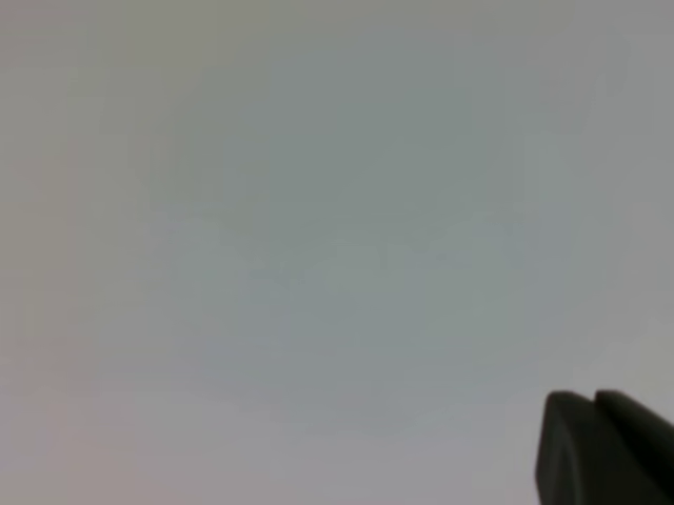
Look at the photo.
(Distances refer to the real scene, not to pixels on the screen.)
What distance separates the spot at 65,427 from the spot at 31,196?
Estimated: 0.212 metres.
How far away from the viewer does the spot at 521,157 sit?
That's 0.554 metres.
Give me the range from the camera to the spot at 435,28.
It's roughly 0.537 metres from the lens.
